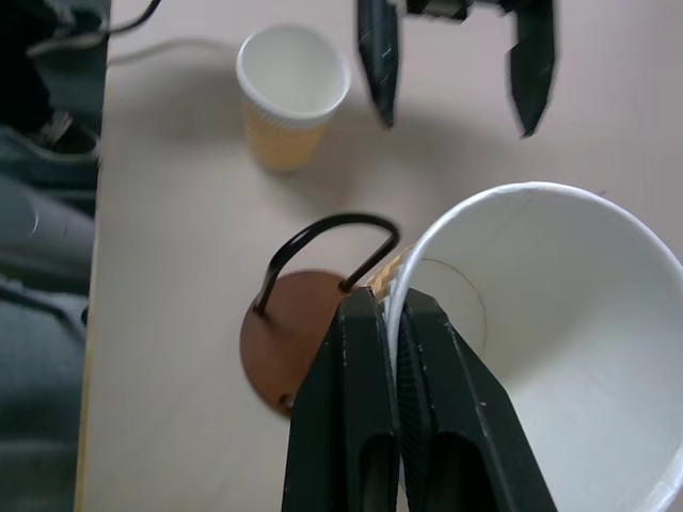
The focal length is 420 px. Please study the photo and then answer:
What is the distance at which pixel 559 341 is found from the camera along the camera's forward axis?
0.408ft

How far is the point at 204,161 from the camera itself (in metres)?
0.323

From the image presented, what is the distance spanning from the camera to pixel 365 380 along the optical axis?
0.204ft

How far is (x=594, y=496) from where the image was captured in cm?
9.2

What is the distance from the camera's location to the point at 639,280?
0.092 meters

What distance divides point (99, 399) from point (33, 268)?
0.236 m

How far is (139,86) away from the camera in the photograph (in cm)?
32.8

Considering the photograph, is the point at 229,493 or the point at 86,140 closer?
the point at 229,493

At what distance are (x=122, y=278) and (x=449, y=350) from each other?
0.270m

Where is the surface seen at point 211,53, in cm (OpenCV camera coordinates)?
(-10.5, -17.1, 35.2)

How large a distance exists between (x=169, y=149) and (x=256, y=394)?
7.56 inches

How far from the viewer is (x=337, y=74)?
0.911 feet

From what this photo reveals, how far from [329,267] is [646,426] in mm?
240

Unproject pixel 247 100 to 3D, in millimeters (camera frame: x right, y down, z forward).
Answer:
(-57, -100, 269)

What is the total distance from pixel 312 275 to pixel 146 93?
19.5 cm

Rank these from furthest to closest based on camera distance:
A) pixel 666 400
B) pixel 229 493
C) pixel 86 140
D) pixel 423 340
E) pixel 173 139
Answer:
pixel 86 140 > pixel 173 139 > pixel 229 493 > pixel 666 400 > pixel 423 340

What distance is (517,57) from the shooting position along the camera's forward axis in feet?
0.709

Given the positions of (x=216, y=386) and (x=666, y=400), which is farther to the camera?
(x=216, y=386)

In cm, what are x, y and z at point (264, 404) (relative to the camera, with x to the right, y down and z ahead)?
(-4.8, 9.9, 27.9)

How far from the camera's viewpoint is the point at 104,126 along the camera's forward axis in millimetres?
313

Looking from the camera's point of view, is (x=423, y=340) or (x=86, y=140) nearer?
(x=423, y=340)

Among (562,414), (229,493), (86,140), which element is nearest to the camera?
(562,414)
